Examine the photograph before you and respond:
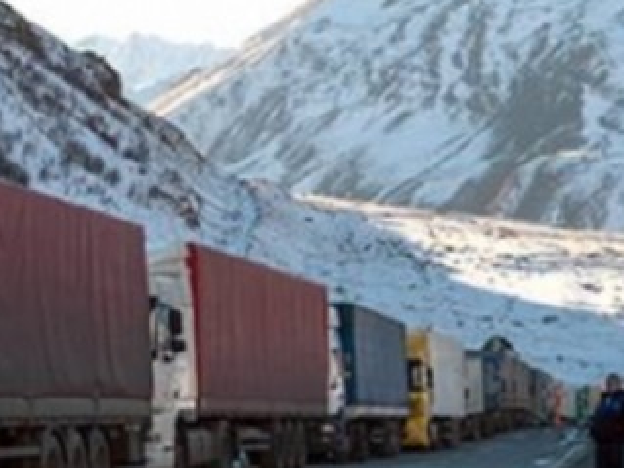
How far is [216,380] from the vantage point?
36.4 meters

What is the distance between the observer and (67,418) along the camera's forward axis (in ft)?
87.3

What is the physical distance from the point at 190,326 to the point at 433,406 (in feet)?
92.4

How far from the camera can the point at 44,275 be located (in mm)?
25915

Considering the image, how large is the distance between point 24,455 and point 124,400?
4.77 m

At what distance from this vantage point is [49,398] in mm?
25895

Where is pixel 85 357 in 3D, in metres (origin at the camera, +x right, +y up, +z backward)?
(-2.80, -1.52, -27.64)

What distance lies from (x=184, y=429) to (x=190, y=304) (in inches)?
79.1

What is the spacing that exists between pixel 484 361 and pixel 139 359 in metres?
49.8

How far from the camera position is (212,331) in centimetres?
3616

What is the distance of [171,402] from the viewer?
3404 cm

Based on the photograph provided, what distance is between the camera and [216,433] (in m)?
36.8

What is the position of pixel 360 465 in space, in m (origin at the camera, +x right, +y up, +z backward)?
(1.05, -4.95, -48.29)

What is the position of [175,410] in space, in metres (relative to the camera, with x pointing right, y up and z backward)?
(-2.10, -2.70, -34.36)

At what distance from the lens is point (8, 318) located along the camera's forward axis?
24421 millimetres

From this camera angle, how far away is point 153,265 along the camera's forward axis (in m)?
36.0

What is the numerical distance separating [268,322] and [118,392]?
480 inches

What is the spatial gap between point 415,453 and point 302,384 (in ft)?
51.5
